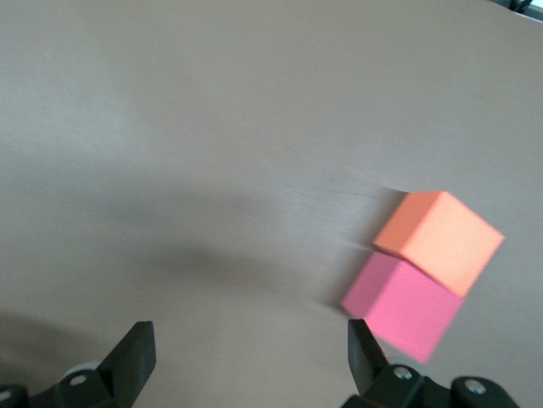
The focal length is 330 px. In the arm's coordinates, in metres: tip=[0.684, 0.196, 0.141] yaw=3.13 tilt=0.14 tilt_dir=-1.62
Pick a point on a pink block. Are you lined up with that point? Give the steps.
Pink block: pixel (408, 310)
Spot straight below the gripper: (259, 273)
Gap right in the picture: about 0.117 m
Gap up in the picture: about -0.021 m
Picture right, in the arm's axes = (cos(yaw), sin(yaw)) = (cos(3.13), sin(3.13)) = (-1.000, 0.012)
Picture up, in the arm's axes = (-sin(yaw), cos(yaw)) = (-0.012, -1.000)
Move = gap right * picture right + gap up * picture up = 0.117 * (-1.000, 0.012) + (-0.021) * (-0.012, -1.000) = (-0.117, 0.022) m
Target = tip + move = (0.684, 0.196) + (-0.117, 0.022) = (0.567, 0.218) m
Length of the move = sqrt((-0.117)^2 + 0.022^2) = 0.119 m
Lined up (within 0.02 m)? 0.119 >= 0.02, so no
